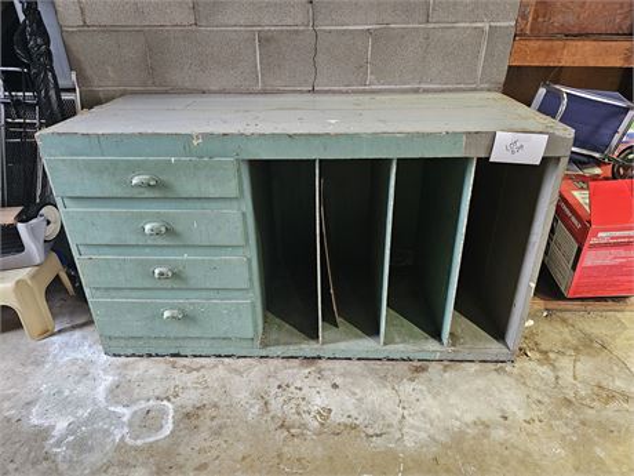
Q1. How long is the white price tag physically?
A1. approx. 0.14 m

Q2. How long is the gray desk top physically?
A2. approx. 1.56 m

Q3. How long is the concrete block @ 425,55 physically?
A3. approx. 0.39 m

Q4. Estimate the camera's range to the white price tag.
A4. approx. 1.38 m

